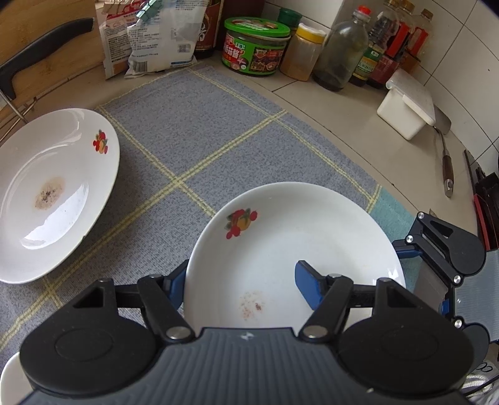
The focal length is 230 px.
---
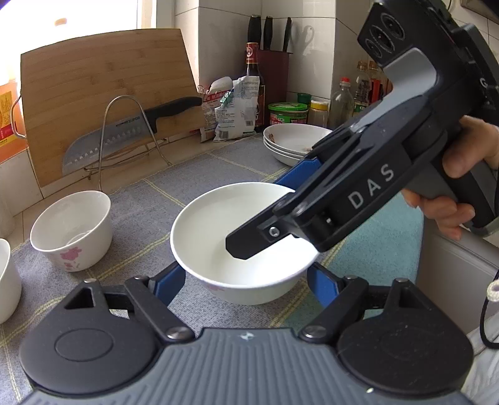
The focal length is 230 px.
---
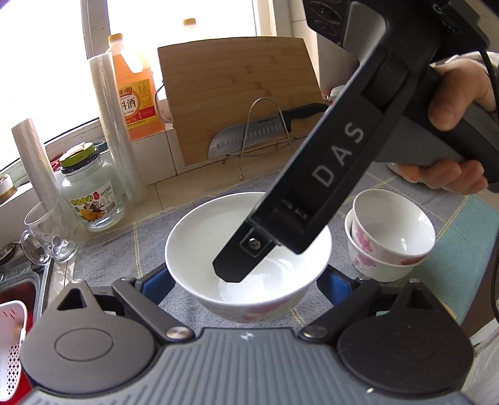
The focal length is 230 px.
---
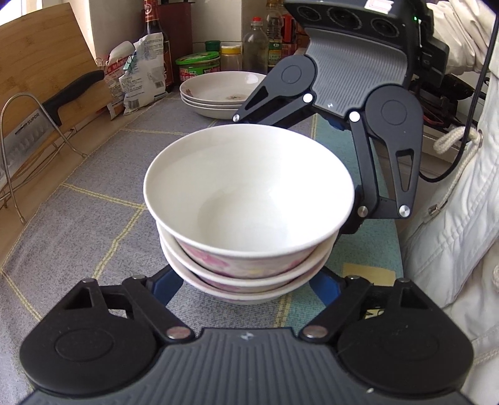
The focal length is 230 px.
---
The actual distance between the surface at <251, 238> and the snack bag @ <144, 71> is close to 0.437 meters.
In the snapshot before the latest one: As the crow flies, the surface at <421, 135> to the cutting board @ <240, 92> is 0.406 meters.
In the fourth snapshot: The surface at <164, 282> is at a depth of 0.112 meters.
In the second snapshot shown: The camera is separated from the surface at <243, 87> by 0.499 meters.
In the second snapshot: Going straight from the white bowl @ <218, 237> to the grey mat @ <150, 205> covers 0.171 meters.
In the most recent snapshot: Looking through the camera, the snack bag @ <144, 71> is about 0.381 meters away.
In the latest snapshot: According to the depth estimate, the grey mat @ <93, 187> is 0.248 meters from the camera.
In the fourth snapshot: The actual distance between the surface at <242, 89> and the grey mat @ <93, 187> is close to 0.328 meters.
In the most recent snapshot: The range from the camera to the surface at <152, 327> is 0.063 meters.
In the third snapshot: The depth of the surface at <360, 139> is 0.063 meters.
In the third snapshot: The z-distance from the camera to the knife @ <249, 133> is 0.443 meters.
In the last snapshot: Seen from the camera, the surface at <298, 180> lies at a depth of 0.150 meters.
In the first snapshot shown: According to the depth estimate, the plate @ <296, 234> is 0.178 meters from the camera.
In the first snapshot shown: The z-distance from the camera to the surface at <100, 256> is 0.152 meters.
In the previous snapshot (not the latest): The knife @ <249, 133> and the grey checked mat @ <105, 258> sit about 0.345 meters from each other.
